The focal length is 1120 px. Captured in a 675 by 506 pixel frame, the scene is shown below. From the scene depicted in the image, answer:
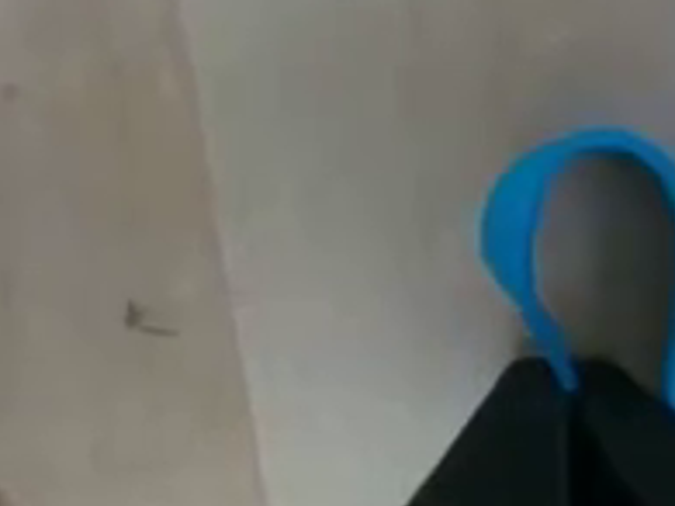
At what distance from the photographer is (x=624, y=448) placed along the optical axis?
0.271 feet

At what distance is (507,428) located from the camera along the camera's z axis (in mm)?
87

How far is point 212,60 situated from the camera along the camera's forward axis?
97mm

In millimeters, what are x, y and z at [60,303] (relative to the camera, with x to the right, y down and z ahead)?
(-26, 5, 112)

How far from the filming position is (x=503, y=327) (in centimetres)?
10.2

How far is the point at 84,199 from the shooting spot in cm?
10.6

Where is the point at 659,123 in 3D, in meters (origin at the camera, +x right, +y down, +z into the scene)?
(0.027, -0.011, 0.090)

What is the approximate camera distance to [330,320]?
10.6 centimetres

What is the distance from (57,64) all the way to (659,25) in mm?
52

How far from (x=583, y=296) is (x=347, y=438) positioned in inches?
1.11

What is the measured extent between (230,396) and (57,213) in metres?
0.024

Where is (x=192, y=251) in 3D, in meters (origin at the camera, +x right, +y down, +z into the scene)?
(-0.013, 0.000, 0.106)

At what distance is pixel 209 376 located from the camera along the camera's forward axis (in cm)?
11.2

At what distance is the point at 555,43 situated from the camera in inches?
3.50

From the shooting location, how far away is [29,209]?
0.108 meters
